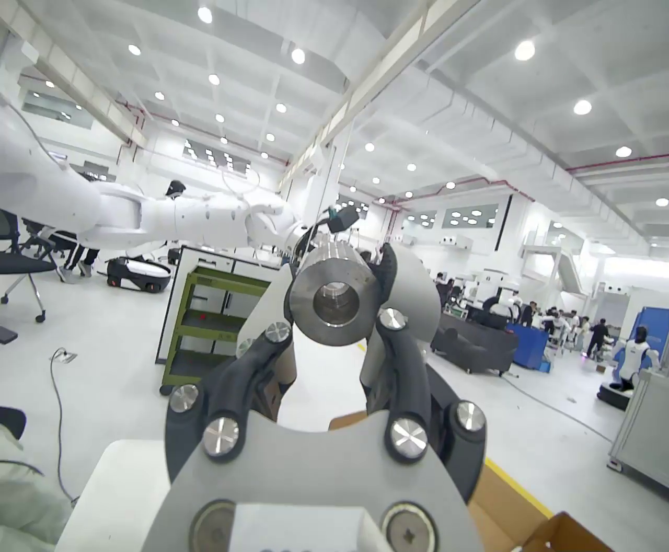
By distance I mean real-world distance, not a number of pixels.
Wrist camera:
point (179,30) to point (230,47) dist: 2.9 ft
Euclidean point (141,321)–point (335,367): 6.0 ft
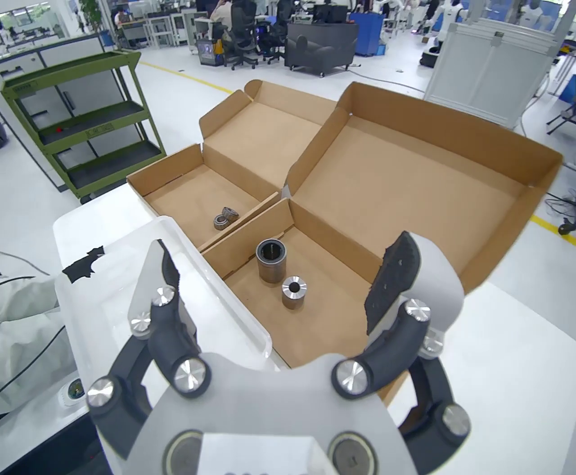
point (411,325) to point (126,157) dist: 6.4 ft
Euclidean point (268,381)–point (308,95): 2.0 ft
